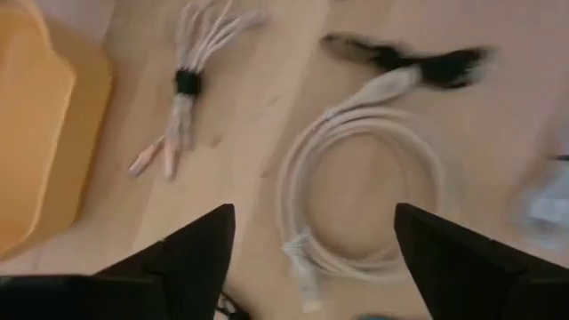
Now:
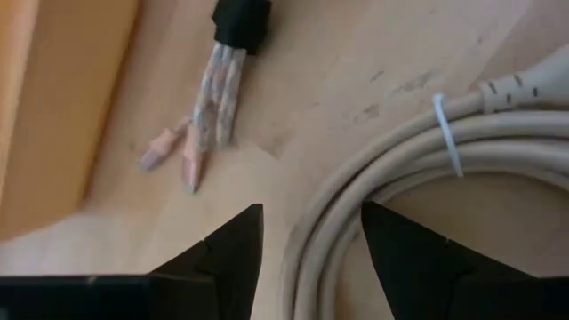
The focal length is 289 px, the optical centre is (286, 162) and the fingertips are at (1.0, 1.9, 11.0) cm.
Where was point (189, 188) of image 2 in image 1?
[169, 179]
